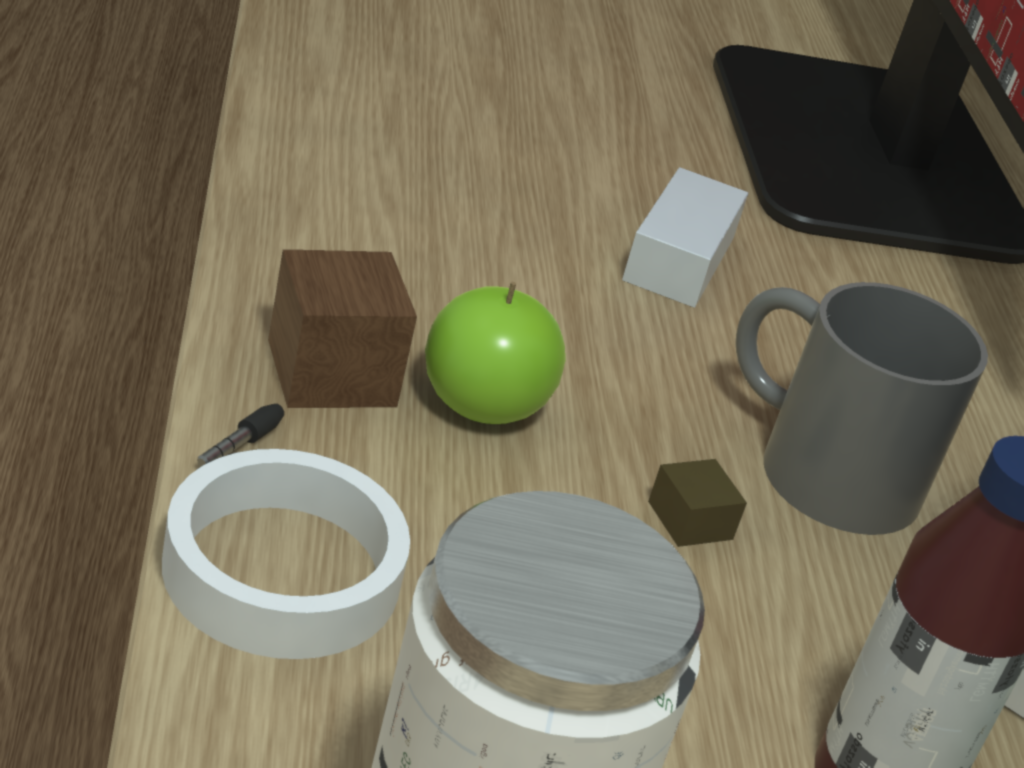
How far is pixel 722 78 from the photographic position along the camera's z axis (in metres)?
1.129

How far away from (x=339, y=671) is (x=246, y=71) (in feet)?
1.528

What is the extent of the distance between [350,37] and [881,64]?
1.231ft

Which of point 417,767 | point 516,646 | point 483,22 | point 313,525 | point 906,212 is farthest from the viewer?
point 483,22

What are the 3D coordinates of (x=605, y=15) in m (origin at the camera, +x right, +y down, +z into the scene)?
(0.062, -0.245, 1.188)

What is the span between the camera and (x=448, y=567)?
1.721ft

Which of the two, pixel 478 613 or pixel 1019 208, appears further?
pixel 1019 208

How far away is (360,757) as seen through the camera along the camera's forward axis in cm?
63.2

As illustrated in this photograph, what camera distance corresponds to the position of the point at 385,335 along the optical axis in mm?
772

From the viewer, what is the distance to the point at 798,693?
70.5 centimetres

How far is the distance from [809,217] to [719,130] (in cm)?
11.3

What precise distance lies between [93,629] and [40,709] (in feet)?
0.387

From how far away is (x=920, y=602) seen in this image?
605 millimetres

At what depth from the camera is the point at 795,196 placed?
1018mm

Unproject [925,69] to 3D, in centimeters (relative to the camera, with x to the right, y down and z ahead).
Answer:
(24.0, -18.3, 104.0)

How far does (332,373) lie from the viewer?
30.57 inches

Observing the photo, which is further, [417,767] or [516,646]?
[417,767]
